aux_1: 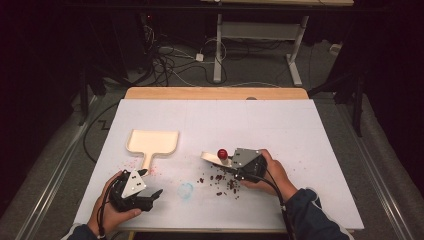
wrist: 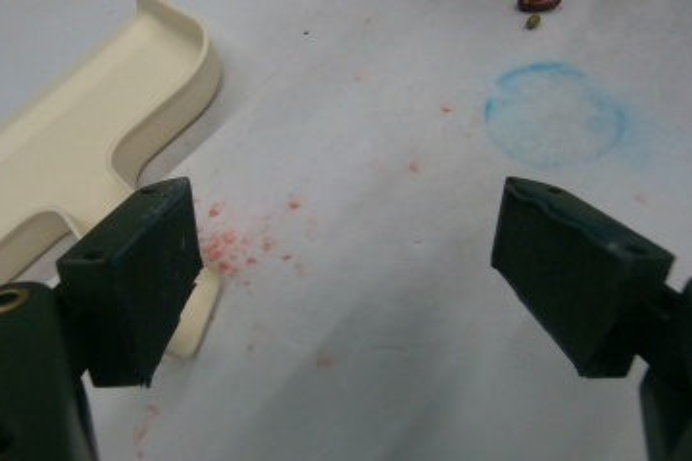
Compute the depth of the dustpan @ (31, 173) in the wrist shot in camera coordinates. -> about 19.8 centimetres
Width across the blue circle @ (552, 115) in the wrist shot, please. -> about 4.6 centimetres
